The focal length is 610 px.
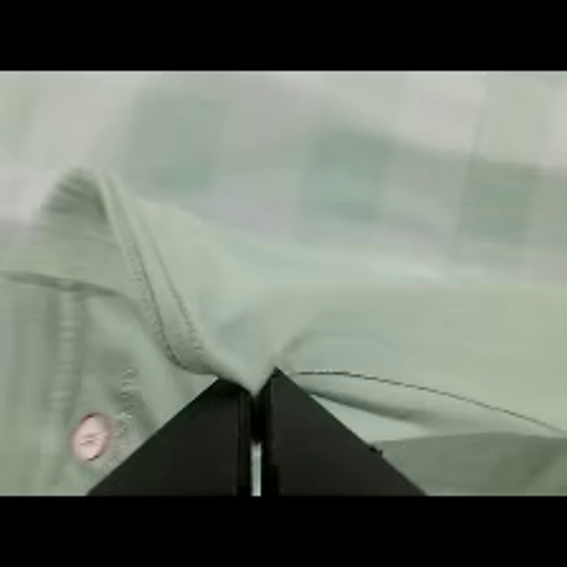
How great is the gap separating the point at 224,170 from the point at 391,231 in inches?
3.42

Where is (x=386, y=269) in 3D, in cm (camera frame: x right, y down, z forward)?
(6.0, -1.2, 29.9)

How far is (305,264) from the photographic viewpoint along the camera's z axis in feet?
0.95

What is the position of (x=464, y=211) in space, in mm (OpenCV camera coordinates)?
(100, -41, 303)

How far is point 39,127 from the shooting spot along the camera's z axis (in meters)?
0.26

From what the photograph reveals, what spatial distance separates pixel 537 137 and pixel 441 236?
6.9cm

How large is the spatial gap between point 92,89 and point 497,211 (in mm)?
202

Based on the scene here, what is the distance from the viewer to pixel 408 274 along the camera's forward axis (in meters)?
0.30

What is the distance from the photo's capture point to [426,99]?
29.1cm

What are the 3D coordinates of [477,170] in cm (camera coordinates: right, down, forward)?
(10.5, -6.1, 30.1)

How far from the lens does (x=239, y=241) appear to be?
0.28 m

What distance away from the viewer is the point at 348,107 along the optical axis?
0.28 meters

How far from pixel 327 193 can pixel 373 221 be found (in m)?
0.03

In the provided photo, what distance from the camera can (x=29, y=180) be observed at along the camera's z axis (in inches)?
10.35

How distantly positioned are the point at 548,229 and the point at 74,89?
9.43 inches

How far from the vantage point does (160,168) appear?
27.3cm

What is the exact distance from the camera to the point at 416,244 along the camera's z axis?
0.30 metres

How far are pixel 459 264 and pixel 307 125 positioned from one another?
0.340 ft
